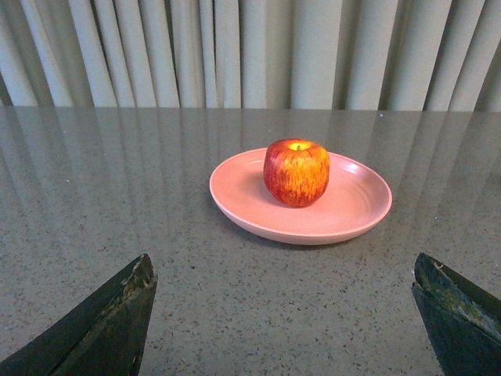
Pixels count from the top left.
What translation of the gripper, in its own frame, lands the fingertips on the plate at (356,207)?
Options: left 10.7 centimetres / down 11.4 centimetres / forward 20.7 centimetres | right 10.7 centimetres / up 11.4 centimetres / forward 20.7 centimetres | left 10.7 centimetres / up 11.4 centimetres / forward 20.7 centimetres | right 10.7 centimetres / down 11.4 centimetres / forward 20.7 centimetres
right 10.7 centimetres / down 11.4 centimetres / forward 20.7 centimetres
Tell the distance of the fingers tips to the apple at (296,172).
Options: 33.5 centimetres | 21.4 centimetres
21.4 centimetres
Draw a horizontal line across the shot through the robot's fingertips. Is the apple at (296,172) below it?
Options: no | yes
no
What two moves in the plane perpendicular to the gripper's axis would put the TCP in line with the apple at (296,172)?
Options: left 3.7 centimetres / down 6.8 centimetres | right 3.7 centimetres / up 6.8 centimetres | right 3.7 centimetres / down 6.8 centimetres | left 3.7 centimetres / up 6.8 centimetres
right 3.7 centimetres / down 6.8 centimetres
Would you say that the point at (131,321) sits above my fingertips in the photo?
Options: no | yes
no
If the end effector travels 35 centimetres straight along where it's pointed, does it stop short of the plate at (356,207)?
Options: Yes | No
No
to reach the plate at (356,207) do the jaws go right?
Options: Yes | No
Yes
